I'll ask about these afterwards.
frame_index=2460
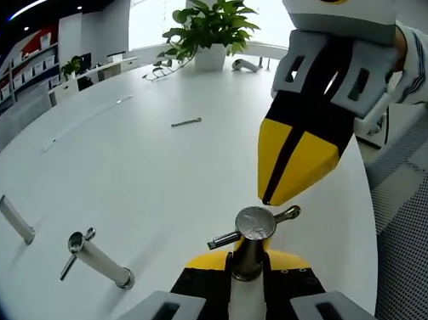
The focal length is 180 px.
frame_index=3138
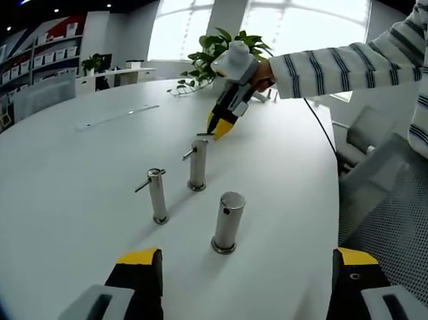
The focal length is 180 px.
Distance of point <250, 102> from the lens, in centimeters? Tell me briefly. Roughly 82.7 centimetres.
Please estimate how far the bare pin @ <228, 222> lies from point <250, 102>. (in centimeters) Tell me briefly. approx 78.0 centimetres
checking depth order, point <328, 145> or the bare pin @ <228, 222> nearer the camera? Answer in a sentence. The bare pin @ <228, 222> is nearer.
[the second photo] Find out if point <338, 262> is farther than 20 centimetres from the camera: no
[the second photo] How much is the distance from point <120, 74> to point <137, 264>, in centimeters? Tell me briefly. 396.4 centimetres
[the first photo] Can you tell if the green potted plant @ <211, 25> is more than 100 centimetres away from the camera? no
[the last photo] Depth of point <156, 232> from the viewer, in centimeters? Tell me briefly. Maybe 17.4 centimetres.
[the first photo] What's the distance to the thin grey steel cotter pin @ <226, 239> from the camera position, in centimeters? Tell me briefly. Roughly 7.8 centimetres from the viewpoint.
